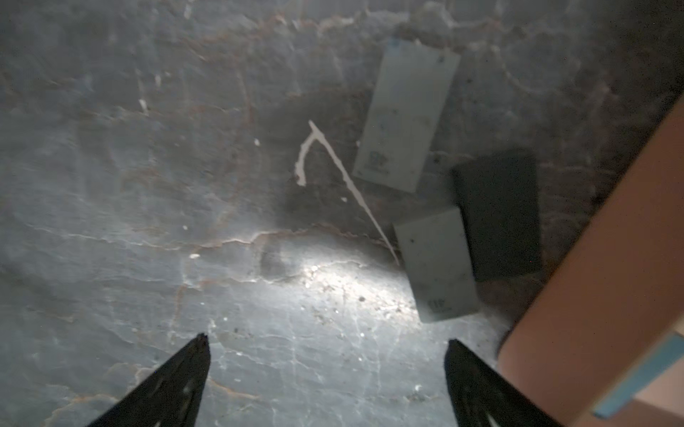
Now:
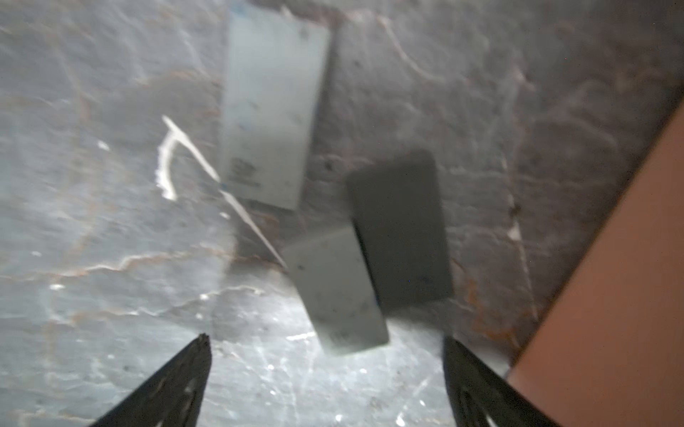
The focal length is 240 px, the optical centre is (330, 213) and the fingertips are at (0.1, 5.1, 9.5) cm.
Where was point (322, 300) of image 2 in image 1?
[426, 270]
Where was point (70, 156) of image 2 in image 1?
[229, 150]
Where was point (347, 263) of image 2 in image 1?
[452, 238]
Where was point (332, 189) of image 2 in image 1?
[437, 179]
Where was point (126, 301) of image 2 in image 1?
[249, 270]
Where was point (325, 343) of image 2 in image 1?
[422, 310]
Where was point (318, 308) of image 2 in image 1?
[421, 277]
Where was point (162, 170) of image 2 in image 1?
[299, 162]
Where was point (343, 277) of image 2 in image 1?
[447, 250]
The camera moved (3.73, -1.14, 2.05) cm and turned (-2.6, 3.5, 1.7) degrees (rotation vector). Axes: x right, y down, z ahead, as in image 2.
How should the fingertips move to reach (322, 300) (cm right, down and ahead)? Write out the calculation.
In image 1: (426, 270)
Lens distortion: small
Without the rotation = (426, 270) rotated by (2.6, -3.5, -1.7) degrees = (410, 255)
Shift in x = 410 - 322 = 88 px
Pixels from centre = 410 - 330 = 80 px
Depth = (focal length * move right - pixels from centre * move ahead) / shift = (240 * 3.73 - 80 * 2.05) / 88 = (895.2 - 164) / 88 = 731.2 / 88 = 8.3 cm
Right of the camera ≈ -0.3 cm
Down from the camera ≈ 2.8 cm
From the fingertips = (right, down, depth) - fingertips = (-0.3, 2.8, 8.3) - (0.1, 5.1, 9.5) = (-0.4, -2.3, -1.2) cm
Would the fingertips close on that exact spot? no
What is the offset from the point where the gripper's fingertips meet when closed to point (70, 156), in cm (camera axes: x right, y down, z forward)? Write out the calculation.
In image 1: (229, 150)
Lens distortion: small
Without the rotation = (229, 150) rotated by (2.6, -3.5, -1.7) degrees = (208, 140)
Shift in x = 208 - 70 = 138 px
Pixels from centre = 208 - 330 = -122 px
Depth = (focal length * move right - pixels from centre * move ahead) / shift = (240 * 3.73 - (-122) * 2.05) / 138 = (895.2 - (-250.1)) / 138 = 1145.3 / 138 = 8.3 cm
Right of the camera = (x - centre x) * depth / focal length = (70 - 330) * 8.3 / 240 = -9.0 cm
Down from the camera = (y - centre y) * depth / focal length = (156 - 213) * 8.3 / 240 = -2.0 cm
From the fingertips = (right, down, depth) - fingertips = (-9.0, -2.0, 8.3) - (0.1, 5.1, 9.5) = (-9.1, -7.1, -1.2) cm
Would the fingertips close on that exact spot? no
